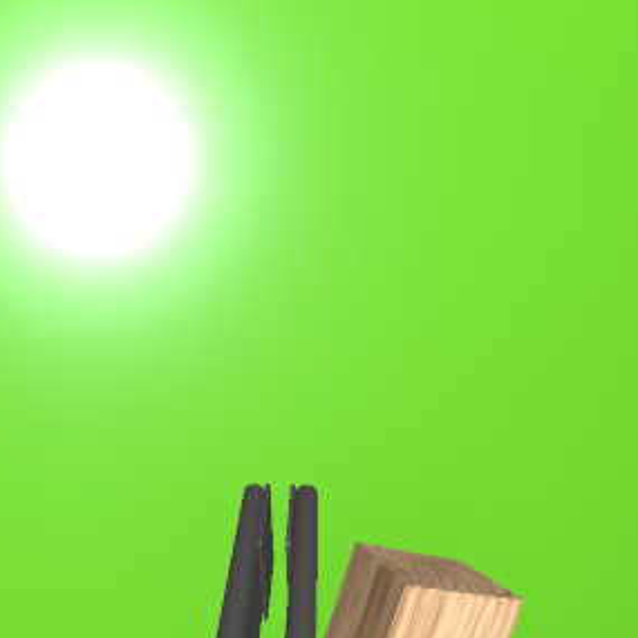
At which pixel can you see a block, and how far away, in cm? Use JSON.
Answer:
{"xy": [419, 632], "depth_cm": 12.9}

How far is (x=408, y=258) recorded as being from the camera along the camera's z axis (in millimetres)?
169

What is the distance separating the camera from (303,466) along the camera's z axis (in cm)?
15.9

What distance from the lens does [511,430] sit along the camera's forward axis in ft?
0.58

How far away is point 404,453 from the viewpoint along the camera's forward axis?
0.549ft

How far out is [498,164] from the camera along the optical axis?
0.588 ft

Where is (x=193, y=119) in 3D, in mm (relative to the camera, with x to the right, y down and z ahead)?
(-32, -52, 153)

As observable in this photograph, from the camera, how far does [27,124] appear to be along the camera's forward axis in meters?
0.14

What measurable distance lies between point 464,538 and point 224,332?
92mm

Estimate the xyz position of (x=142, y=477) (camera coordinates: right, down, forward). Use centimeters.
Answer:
(-4.4, 3.9, 14.7)

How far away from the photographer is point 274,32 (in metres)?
0.16

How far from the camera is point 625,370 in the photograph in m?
0.19

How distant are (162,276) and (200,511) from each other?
6.0 centimetres
